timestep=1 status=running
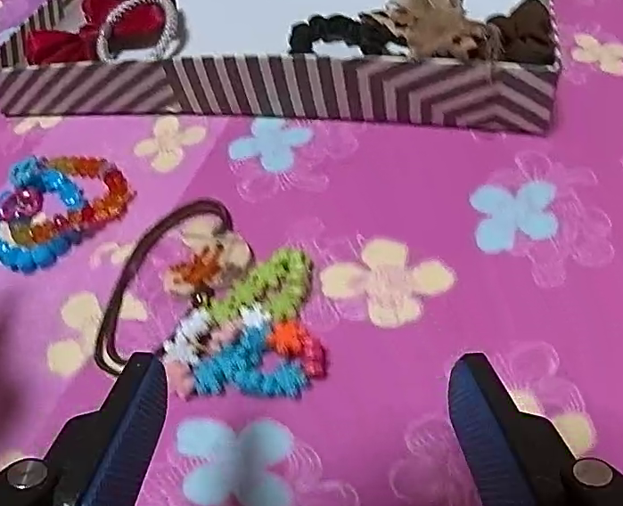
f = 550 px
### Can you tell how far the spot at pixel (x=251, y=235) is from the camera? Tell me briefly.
Close to 0.219 meters.

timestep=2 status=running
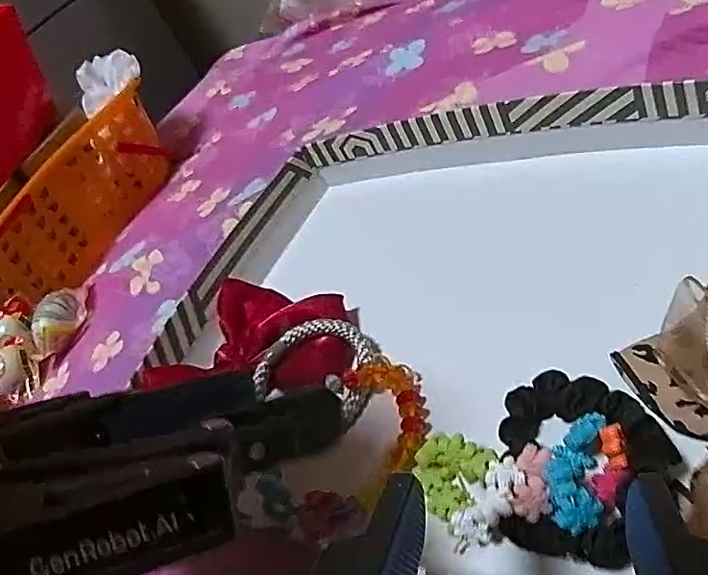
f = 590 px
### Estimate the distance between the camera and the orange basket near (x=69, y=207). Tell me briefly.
0.570 meters from the camera.

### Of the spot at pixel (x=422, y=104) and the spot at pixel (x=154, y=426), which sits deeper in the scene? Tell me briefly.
That would be the spot at pixel (x=422, y=104).

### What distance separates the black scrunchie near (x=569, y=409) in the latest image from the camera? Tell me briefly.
Depth: 0.175 meters.

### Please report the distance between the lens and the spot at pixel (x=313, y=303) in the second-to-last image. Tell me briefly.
About 0.196 meters from the camera.

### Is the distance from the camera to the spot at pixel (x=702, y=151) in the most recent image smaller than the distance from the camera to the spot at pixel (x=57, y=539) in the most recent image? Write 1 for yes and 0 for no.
0

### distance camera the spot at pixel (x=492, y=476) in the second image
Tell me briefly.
It's roughly 0.166 meters from the lens.

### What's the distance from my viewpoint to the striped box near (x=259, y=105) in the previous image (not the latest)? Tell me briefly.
I'd estimate 0.255 meters.

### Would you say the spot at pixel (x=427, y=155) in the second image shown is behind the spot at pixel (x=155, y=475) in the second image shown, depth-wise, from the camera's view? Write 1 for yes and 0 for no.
1

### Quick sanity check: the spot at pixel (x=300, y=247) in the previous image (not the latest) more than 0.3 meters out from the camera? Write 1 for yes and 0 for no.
0

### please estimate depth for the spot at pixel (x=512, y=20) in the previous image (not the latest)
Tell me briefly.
It's roughly 0.222 meters from the lens.

